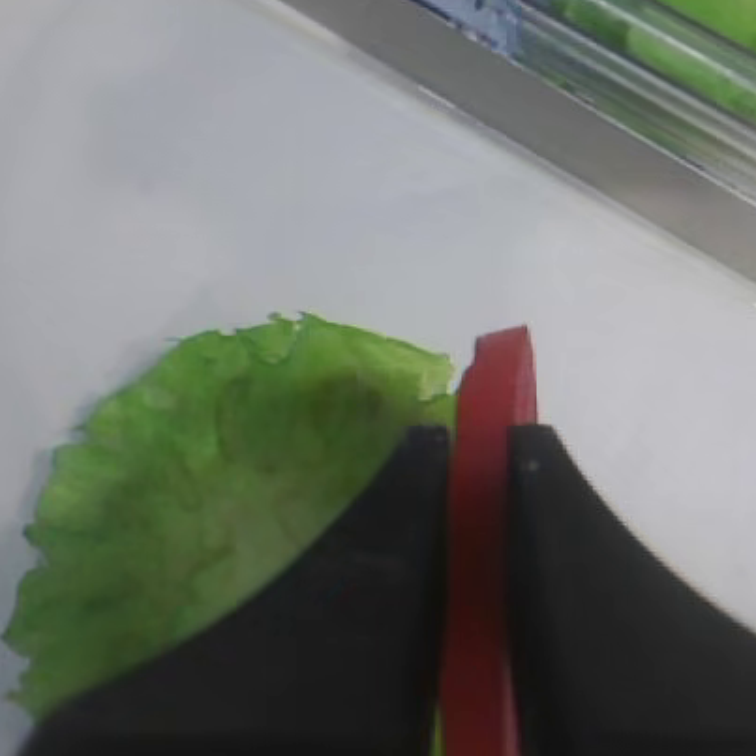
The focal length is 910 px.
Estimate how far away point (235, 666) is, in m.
0.06
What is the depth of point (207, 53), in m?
0.25
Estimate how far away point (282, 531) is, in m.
0.20
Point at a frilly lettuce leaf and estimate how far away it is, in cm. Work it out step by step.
Location: (233, 486)
Edges: (4, 640), (373, 333)
Span in the image = sqrt((373 - 4)^2 + (640 - 333)^2) = 480 px
Actual span: about 10.1 cm
Distance = focal length * actual span / span in the image = 910 * 10.1 / 480 = 19.1 cm
